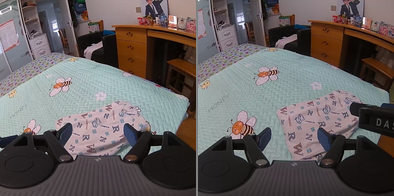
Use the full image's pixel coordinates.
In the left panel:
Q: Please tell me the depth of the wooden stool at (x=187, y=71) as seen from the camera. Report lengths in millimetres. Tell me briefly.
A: Around 636 mm.
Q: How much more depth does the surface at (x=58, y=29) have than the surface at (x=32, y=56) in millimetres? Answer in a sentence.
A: It's 599 mm deeper.
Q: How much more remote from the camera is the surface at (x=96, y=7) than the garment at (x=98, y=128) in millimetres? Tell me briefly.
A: 1305 mm more distance.
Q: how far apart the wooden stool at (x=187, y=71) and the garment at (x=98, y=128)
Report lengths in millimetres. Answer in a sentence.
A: I get 807 mm.
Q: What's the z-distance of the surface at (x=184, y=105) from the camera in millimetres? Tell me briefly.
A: Roughly 323 mm.
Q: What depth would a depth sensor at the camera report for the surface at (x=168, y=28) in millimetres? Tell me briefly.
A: 651 mm from the camera.
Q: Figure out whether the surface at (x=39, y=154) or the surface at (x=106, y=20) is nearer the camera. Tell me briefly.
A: The surface at (x=39, y=154), it seems.
